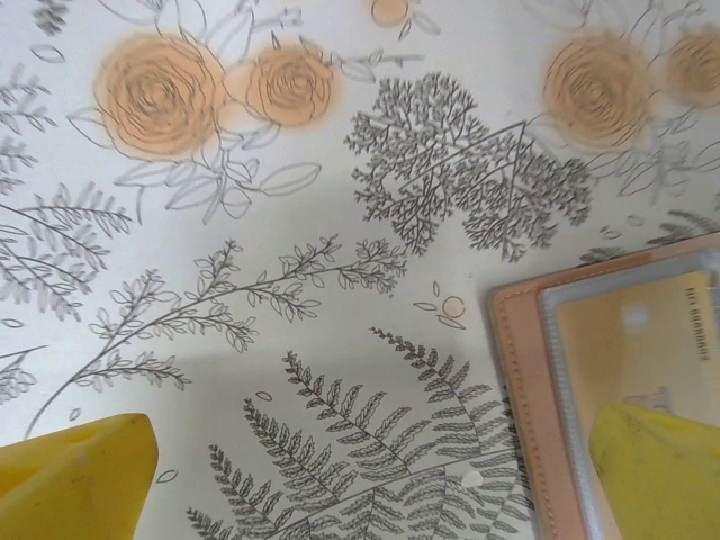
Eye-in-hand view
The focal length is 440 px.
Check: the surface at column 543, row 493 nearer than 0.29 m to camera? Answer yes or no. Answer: Yes
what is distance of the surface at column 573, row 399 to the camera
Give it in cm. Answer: 14.0 cm
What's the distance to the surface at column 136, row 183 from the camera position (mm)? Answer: 138 mm
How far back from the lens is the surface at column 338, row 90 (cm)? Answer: 14.4 cm
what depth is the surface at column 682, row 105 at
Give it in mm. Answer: 155 mm
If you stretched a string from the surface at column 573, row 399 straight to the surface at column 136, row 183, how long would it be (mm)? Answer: 156 mm
